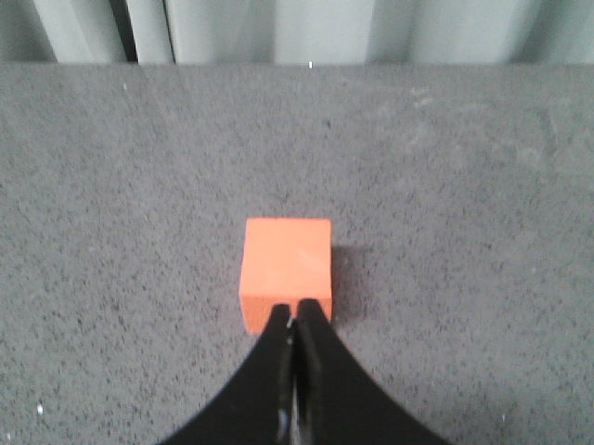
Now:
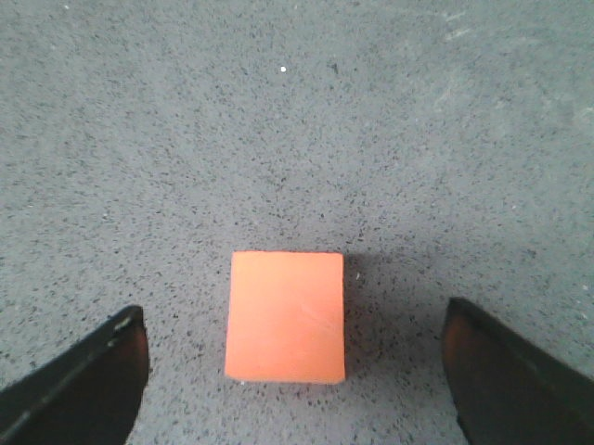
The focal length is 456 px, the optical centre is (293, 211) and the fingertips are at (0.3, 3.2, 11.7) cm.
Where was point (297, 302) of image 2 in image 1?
[295, 250]
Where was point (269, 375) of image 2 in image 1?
[273, 296]
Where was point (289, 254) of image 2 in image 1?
[290, 221]
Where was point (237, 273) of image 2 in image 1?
[250, 233]
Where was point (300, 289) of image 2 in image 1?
[298, 242]
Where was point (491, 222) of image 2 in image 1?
[453, 225]
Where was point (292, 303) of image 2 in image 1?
[292, 250]
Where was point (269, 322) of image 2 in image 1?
[274, 262]
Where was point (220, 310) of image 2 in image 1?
[234, 283]
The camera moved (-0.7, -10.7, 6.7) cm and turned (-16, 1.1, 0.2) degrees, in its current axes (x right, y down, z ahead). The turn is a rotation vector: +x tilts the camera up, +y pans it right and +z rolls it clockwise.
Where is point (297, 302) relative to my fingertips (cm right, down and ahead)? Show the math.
Match in image 1: (295, 250)
Lens distortion: small
Corrected for the turn = (295, 250) rotated by (16, -1.1, -0.2) degrees = (286, 121)
Disparity in y = 121 − 302 = -181 px
Pixels from centre = 121 − 211 = -90 px
Depth = (focal length × move down − pixels from centre × move ahead) ÷ disparity = (456 × (-10.7) − (-90) × 6.7) ÷ (-181) = (-4879.2 − (-603)) ÷ (-181) = -4276.2 ÷ (-181) = 23.6 cm
Right of the camera = (x − centre x) × depth ÷ focal length = (297 − 293) × 23.6 ÷ 456 = 0.2 cm
Down from the camera = (y − centre y) × depth ÷ focal length = (302 − 211) × 23.6 ÷ 456 = 4.7 cm
Offset = (right, down, depth) − fingertips = (0.2, 4.7, 23.6) − (0.3, 3.2, 11.7) = (-0.1, 1.5, 11.9) cm
Between the fingers? no
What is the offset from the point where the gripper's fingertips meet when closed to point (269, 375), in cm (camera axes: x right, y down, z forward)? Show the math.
Match in image 1: (273, 296)
Lens distortion: small
Corrected for the turn = (273, 296) rotated by (16, -1.1, -0.2) degrees = (265, 168)
Disparity in y = 168 − 375 = -207 px
Pixels from centre = 168 − 211 = -43 px
Depth = (focal length × move down − pixels from centre × move ahead) ÷ disparity = (456 × (-10.7) − (-43) × 6.7) ÷ (-207) = (-4879.2 − (-288.1)) ÷ (-207) = -4591.1 ÷ (-207) = 22.2 cm
Right of the camera = (x − centre x) × depth ÷ focal length = (269 − 293) × 22.2 ÷ 456 = -1.2 cm
Down from the camera = (y − centre y) × depth ÷ focal length = (375 − 211) × 22.2 ÷ 456 = 8.0 cm
Offset = (right, down, depth) − fingertips = (-1.2, 8.0, 22.2) − (0.3, 3.2, 11.7) = (-1.5, 4.8, 10.5) cm
Between the fingers? no
